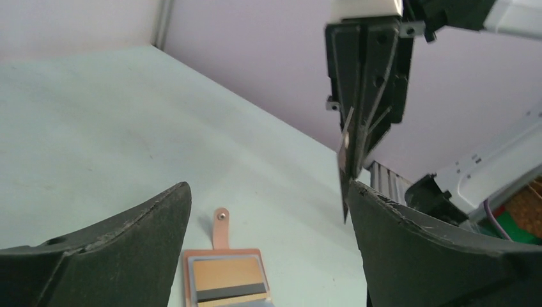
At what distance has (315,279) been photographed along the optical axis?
15.31 inches

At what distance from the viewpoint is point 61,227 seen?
300 millimetres

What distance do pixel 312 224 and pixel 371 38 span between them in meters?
0.336

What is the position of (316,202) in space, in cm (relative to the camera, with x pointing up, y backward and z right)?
(-9.2, -52.6, 8.4)

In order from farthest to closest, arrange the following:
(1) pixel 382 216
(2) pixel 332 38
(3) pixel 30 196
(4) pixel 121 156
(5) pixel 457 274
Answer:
(4) pixel 121 156, (3) pixel 30 196, (2) pixel 332 38, (1) pixel 382 216, (5) pixel 457 274

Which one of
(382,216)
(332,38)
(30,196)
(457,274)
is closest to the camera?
(457,274)

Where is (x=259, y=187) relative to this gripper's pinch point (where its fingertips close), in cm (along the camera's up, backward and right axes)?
(-4.2, -34.0, -2.2)

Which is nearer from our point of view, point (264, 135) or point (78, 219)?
point (78, 219)

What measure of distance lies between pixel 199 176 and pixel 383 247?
0.381 metres

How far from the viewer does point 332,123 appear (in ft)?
2.544

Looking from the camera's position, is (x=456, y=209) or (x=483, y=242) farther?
(x=456, y=209)

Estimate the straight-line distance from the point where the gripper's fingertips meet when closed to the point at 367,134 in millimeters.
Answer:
122

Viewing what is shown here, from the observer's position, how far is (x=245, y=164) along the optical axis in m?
0.526

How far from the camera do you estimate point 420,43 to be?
62.9cm

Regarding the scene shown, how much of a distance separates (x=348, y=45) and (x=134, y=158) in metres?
0.350

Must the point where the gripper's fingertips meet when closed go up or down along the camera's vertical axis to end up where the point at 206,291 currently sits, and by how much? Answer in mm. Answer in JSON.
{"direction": "down", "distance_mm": 134}

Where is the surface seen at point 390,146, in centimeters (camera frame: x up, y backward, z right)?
(2.1, -75.7, 32.6)

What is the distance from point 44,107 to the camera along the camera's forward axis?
422 millimetres

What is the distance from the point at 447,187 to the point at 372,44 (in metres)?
0.317

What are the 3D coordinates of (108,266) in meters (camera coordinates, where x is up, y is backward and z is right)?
(-0.030, -0.073, -0.044)

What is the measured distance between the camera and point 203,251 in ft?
1.129

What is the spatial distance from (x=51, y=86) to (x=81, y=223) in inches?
11.56

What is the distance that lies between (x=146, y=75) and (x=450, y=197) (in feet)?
2.133

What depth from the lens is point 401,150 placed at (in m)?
0.751

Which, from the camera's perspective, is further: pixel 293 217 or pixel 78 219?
pixel 293 217

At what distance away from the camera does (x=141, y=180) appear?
39.3cm

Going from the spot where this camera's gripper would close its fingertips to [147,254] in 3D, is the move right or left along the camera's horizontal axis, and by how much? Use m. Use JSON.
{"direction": "left", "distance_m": 0.042}
